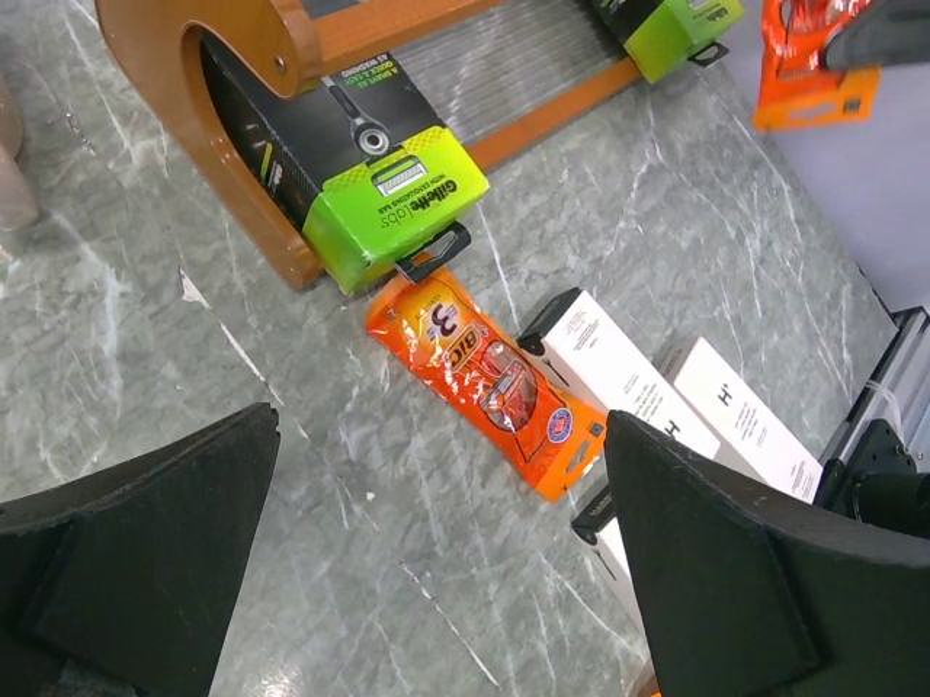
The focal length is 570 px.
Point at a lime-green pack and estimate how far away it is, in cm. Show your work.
Location: (356, 159)
Edge pixels: (265, 188), (409, 80)
Span in the image = sqrt((409 - 265)^2 + (188 - 80)^2) = 180 px
Physical span ≈ 10.7 cm
Depth = focal length * physical span / span in the image = 570 * 10.7 / 180 = 33.9 cm
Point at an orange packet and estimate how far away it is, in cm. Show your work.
Location: (427, 323)
Edge pixels: (390, 284), (586, 469)
Span in the image = sqrt((586 - 390)^2 + (469 - 284)^2) = 270 px
Physical span ≈ 18.5 cm
Depth = focal length * physical span / span in the image = 570 * 18.5 / 270 = 39.1 cm
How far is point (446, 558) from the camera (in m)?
0.36
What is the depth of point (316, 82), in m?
0.23
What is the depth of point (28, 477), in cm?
28.0
